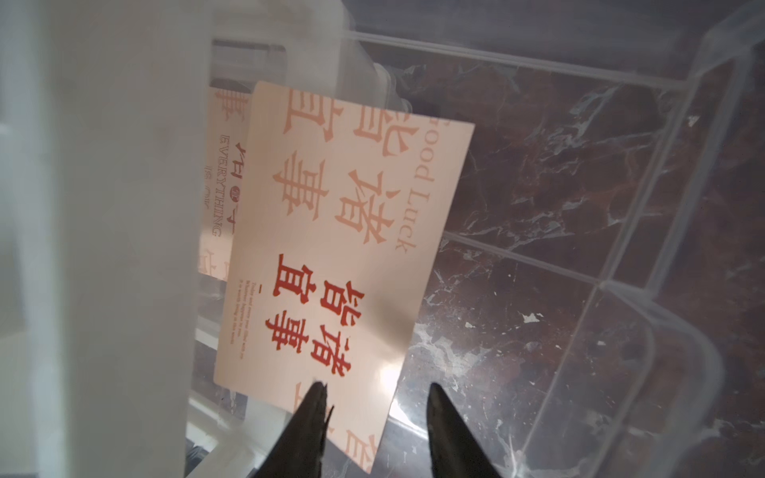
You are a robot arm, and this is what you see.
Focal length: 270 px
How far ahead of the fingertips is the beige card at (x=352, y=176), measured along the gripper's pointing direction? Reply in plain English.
The forward distance from the fingertips along the gripper's pointing direction to the beige card at (x=352, y=176) is 46 mm.
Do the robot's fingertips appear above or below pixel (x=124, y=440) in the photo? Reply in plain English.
In the photo, the robot's fingertips are above pixel (x=124, y=440).
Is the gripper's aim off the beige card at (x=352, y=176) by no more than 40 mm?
nope
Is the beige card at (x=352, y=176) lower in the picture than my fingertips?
Nope.
